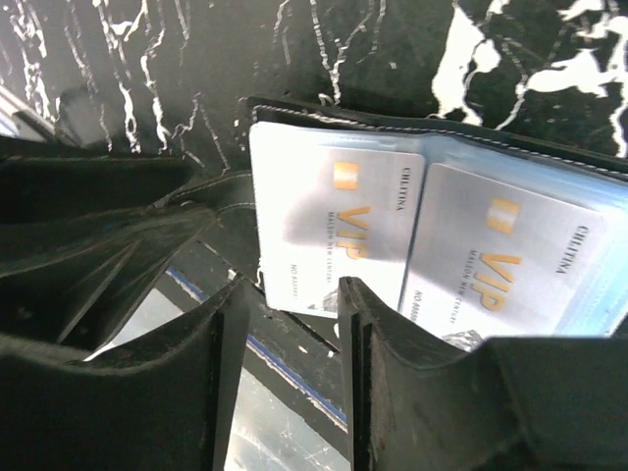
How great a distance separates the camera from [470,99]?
4.86 inches

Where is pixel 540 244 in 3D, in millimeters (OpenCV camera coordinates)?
(69, 2, 118)

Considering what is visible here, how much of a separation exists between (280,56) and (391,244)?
0.297 ft

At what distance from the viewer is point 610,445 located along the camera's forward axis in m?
0.029

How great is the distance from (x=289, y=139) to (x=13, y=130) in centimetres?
43.8

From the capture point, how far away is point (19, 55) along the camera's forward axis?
1.052ft

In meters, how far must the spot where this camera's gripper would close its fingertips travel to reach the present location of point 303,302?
0.041

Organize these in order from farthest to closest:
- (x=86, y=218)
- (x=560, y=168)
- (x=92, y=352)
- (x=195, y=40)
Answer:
(x=195, y=40) > (x=92, y=352) > (x=86, y=218) > (x=560, y=168)

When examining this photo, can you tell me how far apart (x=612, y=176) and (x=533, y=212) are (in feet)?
0.073

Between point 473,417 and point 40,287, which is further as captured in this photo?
point 40,287

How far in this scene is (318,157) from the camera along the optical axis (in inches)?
5.55

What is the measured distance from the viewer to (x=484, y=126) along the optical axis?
0.125 m

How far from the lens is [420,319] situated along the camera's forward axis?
0.167 m

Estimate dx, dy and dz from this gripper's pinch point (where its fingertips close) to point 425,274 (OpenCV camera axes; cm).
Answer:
(5.2, -0.3, 0.4)

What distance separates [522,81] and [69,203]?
166 millimetres

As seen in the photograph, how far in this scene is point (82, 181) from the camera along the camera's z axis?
5.94 inches

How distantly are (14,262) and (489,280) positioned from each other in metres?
0.151

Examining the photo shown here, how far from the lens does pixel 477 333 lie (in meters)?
0.151

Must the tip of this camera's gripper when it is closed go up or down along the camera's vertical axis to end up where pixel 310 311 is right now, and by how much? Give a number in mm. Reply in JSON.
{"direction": "down", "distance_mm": 19}

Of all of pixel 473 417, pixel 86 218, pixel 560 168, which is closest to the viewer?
pixel 473 417

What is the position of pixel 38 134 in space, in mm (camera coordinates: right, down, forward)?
(-274, -103, 379)

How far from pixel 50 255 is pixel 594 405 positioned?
0.138m

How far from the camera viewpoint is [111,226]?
14.0 cm

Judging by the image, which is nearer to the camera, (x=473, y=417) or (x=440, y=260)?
(x=473, y=417)

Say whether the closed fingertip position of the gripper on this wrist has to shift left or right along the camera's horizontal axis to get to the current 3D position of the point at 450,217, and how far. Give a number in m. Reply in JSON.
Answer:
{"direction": "right", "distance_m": 0.055}

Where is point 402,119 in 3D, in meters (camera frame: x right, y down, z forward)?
(0.031, -0.043, 0.138)

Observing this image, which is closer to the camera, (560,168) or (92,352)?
(560,168)
